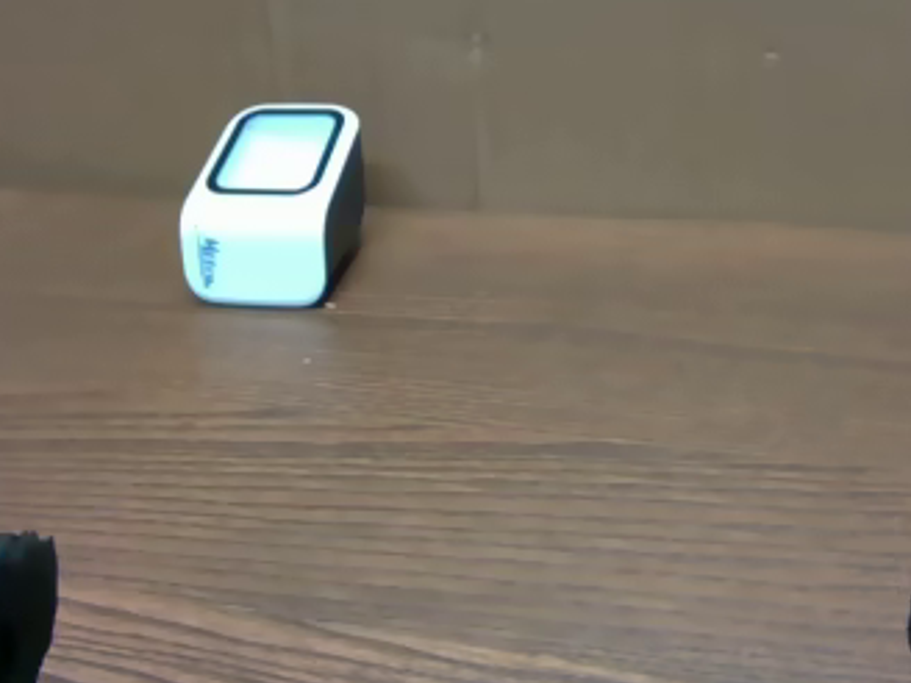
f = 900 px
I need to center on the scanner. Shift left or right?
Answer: Left.
